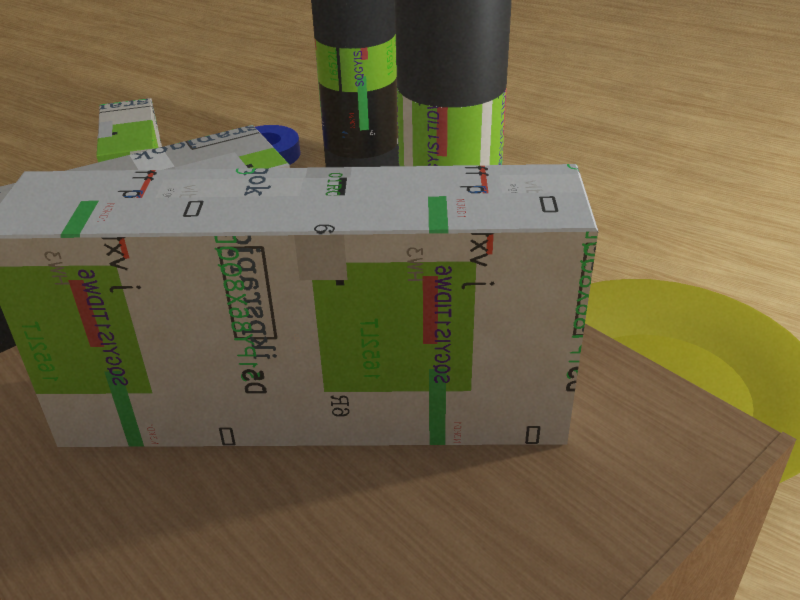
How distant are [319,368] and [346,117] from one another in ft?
1.796

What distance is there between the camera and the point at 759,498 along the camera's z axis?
300mm

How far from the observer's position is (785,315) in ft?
2.199

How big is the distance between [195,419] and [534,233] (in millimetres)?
137

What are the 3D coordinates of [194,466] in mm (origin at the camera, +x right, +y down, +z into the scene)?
(-73, 59, 295)

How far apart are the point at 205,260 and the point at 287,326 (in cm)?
3.4

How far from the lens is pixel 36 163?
905 mm

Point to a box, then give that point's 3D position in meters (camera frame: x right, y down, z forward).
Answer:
(300, 303), at (-0.031, 0.001, 0.261)

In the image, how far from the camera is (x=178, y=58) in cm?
113.5

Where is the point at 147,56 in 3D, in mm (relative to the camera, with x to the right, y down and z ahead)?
(-347, -335, 1144)

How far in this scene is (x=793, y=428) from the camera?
554 mm

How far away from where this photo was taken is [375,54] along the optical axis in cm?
75.5

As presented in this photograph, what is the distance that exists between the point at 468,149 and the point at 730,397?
10.60 inches

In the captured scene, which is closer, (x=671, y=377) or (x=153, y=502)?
(x=153, y=502)

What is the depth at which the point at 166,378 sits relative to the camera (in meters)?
0.281

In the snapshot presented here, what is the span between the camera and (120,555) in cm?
26.6

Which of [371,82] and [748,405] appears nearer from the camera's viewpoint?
[748,405]

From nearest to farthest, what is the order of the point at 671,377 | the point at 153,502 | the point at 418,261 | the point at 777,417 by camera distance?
the point at 418,261 < the point at 153,502 < the point at 671,377 < the point at 777,417
